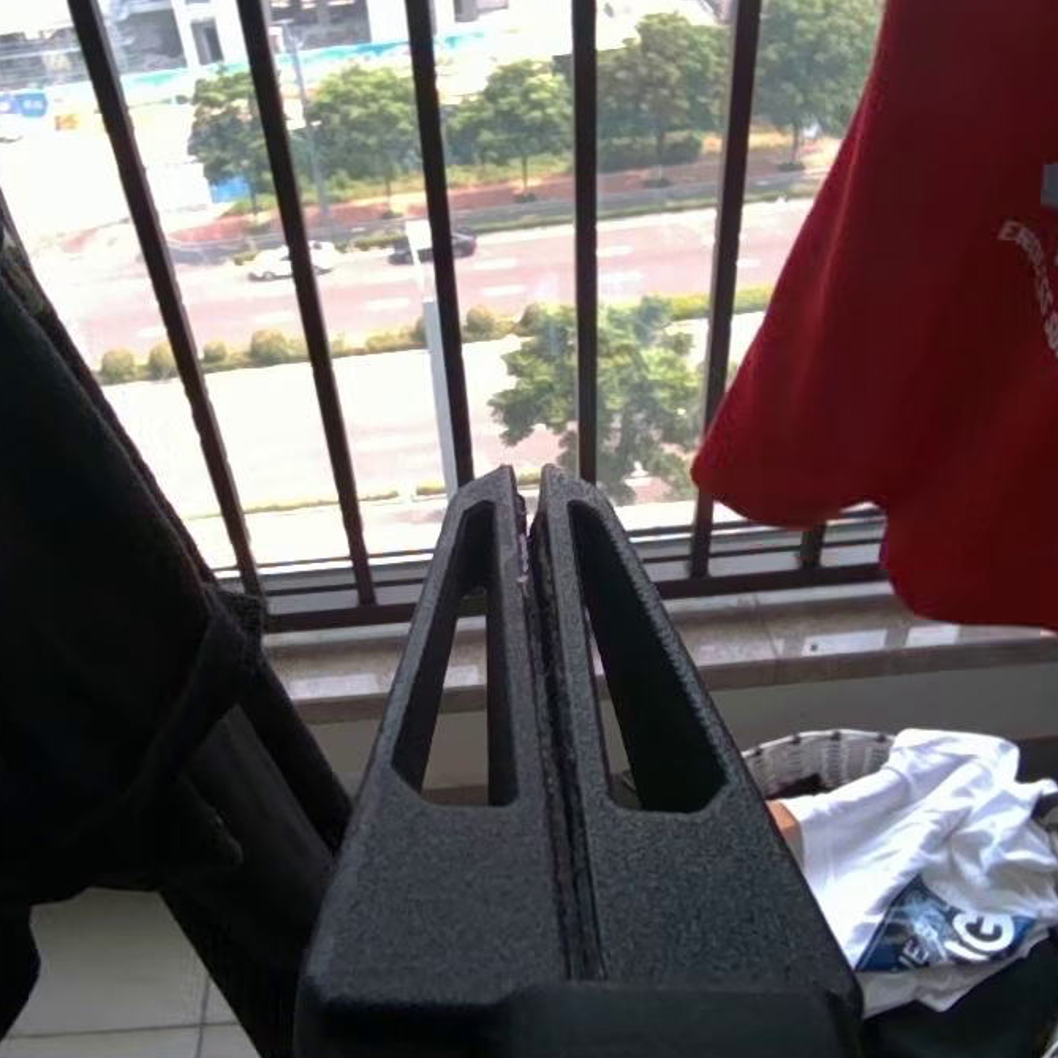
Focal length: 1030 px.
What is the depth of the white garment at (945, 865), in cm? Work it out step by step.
True size ≈ 21.3 cm
Edges: (892, 744), (992, 972)
Size in the image = √((992 - 892)² + (972 - 744)²) = 249 px
Depth = focal length · true size / size in the image = 1030 · 21.3 / 249 = 88.1 cm
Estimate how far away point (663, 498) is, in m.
1.185
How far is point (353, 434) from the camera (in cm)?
112.4
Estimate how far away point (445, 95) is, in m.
0.887
